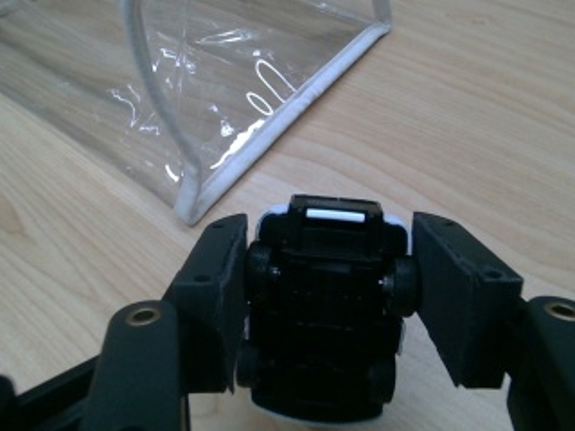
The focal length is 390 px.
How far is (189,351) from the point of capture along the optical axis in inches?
2.76

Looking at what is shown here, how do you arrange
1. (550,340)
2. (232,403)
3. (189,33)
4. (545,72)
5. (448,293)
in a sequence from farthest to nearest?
(189,33) → (545,72) → (232,403) → (448,293) → (550,340)

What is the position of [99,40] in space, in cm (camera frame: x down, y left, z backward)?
(-12.0, 12.8, -26.8)

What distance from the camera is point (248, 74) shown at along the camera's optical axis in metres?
0.244

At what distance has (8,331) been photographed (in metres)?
0.153

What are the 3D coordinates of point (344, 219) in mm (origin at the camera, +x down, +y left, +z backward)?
(1, -14, -93)

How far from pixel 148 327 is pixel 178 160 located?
5.96 inches

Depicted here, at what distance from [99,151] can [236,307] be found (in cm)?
16.3

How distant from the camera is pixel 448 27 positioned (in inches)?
10.76

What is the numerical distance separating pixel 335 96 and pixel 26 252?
0.177 m

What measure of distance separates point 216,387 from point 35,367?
0.110m

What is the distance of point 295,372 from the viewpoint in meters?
0.095

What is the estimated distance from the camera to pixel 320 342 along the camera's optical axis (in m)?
0.094

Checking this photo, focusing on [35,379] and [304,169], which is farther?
[304,169]

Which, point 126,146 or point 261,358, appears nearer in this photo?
point 261,358

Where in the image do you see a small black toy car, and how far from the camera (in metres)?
[326, 315], 0.093 metres

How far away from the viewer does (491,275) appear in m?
0.069

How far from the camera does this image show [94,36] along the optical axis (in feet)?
0.890
